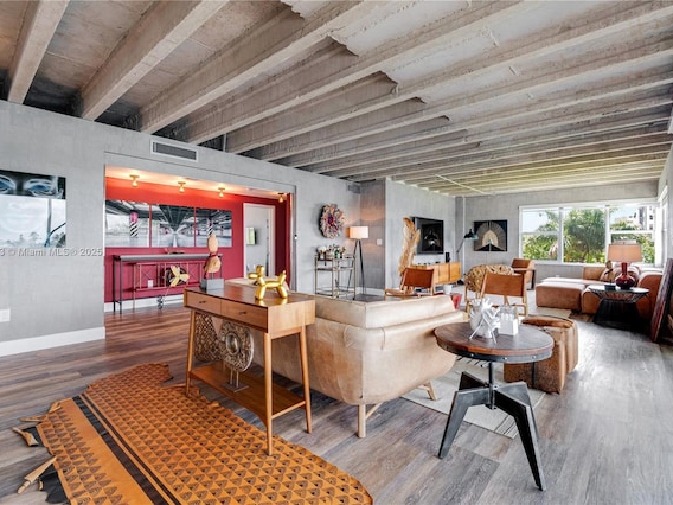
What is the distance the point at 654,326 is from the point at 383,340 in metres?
4.21

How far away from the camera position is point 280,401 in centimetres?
219

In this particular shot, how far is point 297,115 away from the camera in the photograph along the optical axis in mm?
4349

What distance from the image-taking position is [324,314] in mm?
2263

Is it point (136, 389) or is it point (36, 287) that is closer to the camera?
point (136, 389)

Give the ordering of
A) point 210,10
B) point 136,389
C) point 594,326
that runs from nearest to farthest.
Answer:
1. point 210,10
2. point 136,389
3. point 594,326

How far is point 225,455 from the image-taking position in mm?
1870

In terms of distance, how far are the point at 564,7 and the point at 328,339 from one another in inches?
105

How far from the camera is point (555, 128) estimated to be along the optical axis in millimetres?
4716

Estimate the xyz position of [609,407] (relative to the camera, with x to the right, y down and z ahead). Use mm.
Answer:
(1926, 1092, 2509)

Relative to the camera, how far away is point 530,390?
9.20ft

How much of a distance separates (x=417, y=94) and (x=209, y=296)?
2.63m

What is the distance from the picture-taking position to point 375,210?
7.99m

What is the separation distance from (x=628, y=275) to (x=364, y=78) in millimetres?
5131

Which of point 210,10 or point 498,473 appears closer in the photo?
point 498,473

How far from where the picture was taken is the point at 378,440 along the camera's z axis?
2.07 metres

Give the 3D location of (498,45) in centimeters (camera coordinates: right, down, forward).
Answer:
(126, -162, 275)

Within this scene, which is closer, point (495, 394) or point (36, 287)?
point (495, 394)

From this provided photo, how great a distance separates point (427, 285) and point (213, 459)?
406 cm

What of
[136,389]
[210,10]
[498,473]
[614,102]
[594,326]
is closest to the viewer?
[498,473]

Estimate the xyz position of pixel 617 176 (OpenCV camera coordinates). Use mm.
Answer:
(5836, -1590, 7381)

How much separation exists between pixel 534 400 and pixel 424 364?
1.00 m

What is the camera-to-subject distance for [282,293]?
2194mm
